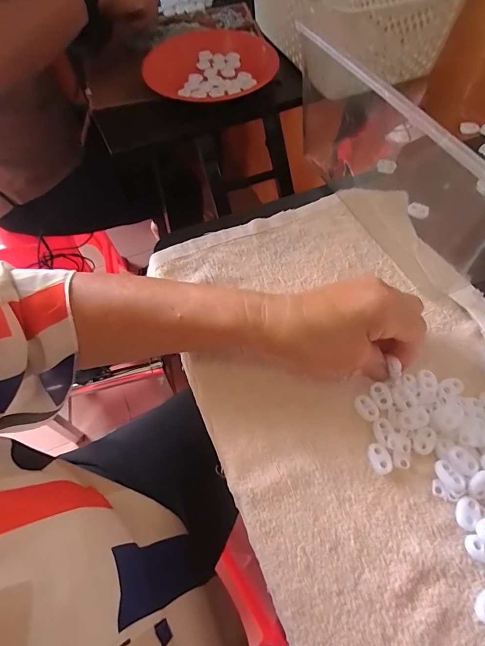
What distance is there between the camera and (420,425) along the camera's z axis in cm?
29.2

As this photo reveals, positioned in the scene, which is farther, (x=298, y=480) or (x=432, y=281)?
(x=432, y=281)

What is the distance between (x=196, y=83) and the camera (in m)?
0.56

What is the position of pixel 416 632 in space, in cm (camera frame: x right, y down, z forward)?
(10.7, 19.1, 23.4)

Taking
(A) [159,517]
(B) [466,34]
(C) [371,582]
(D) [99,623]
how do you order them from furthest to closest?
(B) [466,34], (A) [159,517], (C) [371,582], (D) [99,623]

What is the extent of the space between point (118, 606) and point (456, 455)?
24.2cm

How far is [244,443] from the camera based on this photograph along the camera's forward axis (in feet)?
0.97

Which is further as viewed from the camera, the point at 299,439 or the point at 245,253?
the point at 245,253

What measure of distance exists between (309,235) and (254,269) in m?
0.07

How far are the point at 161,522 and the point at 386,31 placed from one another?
2.016 feet

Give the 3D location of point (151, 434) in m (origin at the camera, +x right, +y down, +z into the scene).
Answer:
(-0.125, 0.152, 0.512)

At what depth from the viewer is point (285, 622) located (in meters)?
0.24

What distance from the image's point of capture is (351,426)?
302 mm

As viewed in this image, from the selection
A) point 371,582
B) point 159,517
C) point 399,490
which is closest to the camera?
point 371,582

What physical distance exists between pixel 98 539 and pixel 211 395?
13.3 cm

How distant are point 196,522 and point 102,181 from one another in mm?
615

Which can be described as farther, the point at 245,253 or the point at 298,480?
the point at 245,253

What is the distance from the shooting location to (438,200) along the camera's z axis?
45.1 centimetres

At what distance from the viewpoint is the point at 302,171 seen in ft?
2.37

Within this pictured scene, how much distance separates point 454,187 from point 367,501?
14.23 inches

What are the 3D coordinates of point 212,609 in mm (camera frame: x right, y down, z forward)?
(-25, 241, 316)

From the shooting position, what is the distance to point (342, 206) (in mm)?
431

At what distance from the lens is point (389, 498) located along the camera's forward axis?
27.4cm
